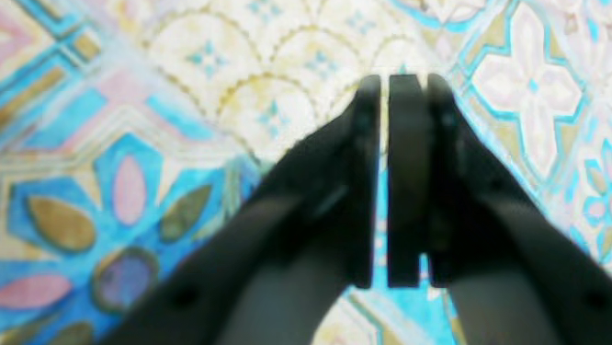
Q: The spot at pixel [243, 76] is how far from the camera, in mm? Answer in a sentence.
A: Measured from the camera, the spot at pixel [243, 76] is 169 mm away.
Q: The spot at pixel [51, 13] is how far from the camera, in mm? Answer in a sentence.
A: Measured from the camera, the spot at pixel [51, 13] is 148 mm away.
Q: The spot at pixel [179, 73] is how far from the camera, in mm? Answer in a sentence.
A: Measured from the camera, the spot at pixel [179, 73] is 160 mm away.
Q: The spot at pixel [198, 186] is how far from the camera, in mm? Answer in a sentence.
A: Measured from the camera, the spot at pixel [198, 186] is 158 mm away.
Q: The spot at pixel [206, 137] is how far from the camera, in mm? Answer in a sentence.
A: Measured from the camera, the spot at pixel [206, 137] is 161 mm away.
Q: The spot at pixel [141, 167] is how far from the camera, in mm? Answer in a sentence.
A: Measured from the camera, the spot at pixel [141, 167] is 152 mm away.
